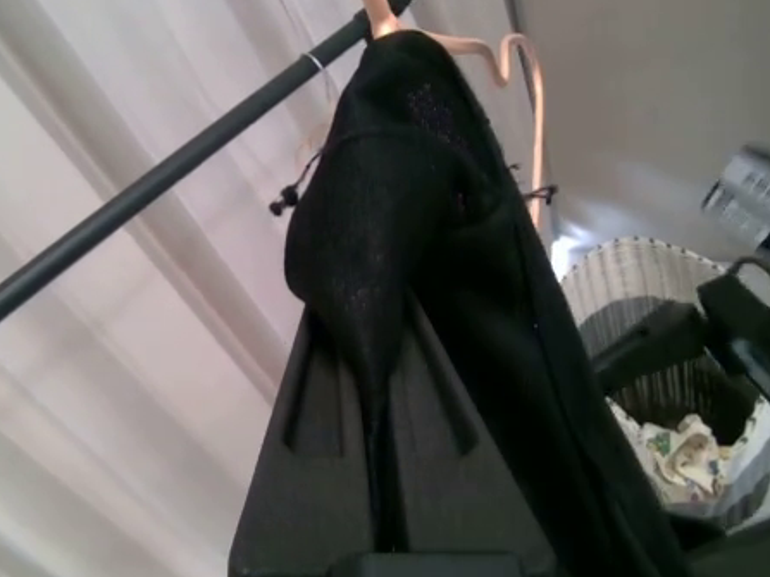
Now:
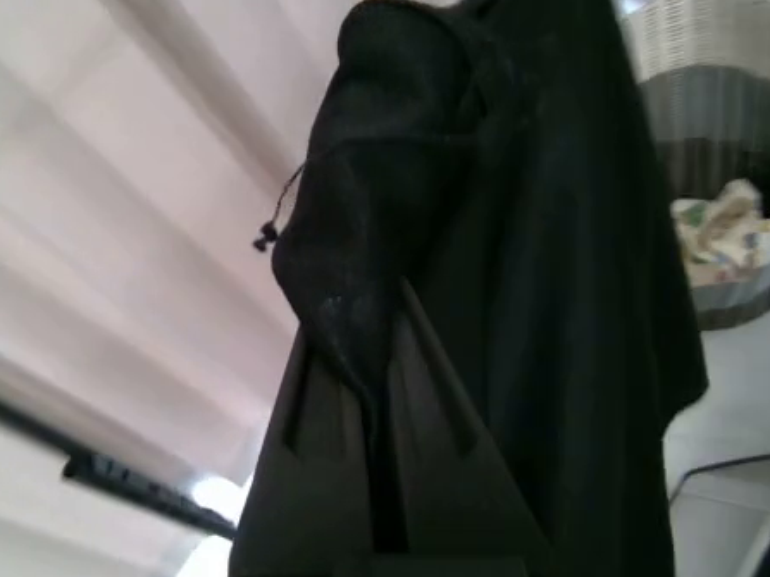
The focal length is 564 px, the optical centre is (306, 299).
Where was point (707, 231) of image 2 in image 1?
[674, 458]
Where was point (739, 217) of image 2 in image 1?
[701, 448]
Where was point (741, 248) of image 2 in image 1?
[707, 474]
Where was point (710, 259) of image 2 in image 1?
[681, 482]
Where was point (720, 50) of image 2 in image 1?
[661, 287]
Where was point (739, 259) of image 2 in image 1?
[707, 484]
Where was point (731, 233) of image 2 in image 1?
[696, 460]
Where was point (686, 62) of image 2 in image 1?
[636, 294]
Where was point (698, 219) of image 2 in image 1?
[665, 448]
